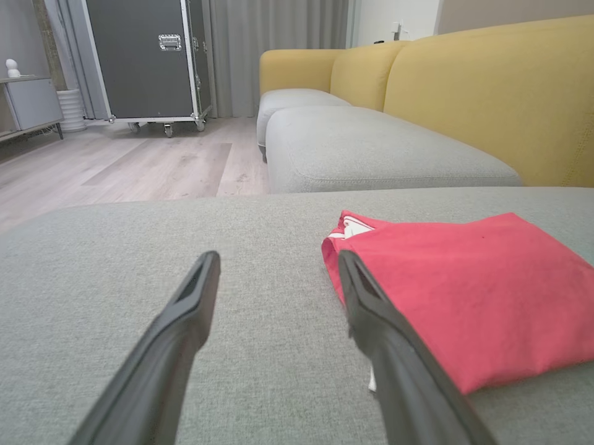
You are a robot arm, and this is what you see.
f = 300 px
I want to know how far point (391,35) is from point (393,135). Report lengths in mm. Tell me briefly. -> Roughly 1795 mm in a straight line.
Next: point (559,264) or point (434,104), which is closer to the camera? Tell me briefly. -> Should be point (559,264).
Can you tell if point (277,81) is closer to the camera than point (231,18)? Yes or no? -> yes
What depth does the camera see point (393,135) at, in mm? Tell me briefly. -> That's 868 mm.
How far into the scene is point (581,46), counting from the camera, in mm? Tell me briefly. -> Around 646 mm.
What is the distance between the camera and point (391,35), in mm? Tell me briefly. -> The depth is 2230 mm.
